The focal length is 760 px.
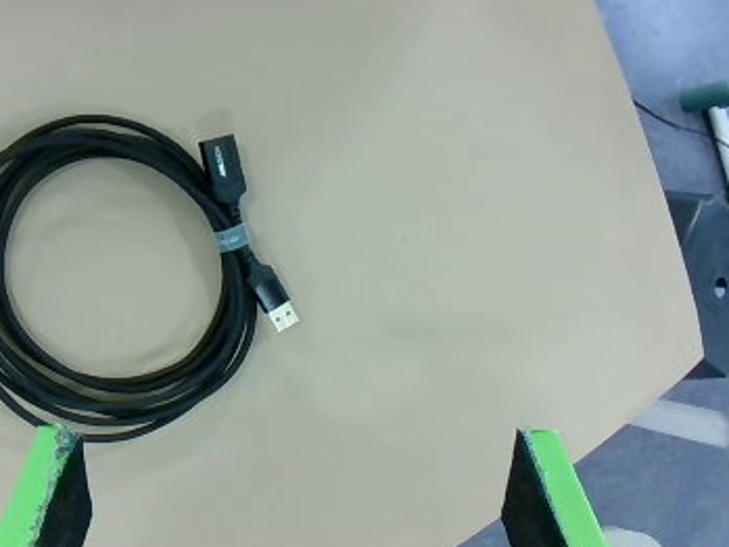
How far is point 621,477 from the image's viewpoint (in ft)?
5.366

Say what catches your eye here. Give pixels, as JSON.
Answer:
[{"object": "single coiled cable", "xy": [103, 276]}, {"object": "light tie", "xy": [232, 236]}]

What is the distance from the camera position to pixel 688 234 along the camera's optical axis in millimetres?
1164

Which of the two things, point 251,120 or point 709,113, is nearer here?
point 251,120

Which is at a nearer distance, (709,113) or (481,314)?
(481,314)

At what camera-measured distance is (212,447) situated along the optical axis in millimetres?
383

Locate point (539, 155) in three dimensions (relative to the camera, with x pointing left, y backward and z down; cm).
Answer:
(-11.2, -46.7, -7.3)

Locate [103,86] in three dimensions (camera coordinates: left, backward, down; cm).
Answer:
(13.0, -35.6, -9.4)

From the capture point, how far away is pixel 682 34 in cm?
174.1

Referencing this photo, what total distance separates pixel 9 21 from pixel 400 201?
0.762ft

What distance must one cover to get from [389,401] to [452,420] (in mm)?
44

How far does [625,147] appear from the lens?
1.636 feet

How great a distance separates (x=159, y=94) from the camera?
369 mm

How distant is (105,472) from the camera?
1.180ft

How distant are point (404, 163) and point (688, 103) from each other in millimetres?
1527

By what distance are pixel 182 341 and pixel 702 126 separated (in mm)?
1726

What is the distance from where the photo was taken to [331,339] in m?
0.410

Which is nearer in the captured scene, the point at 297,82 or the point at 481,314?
the point at 297,82
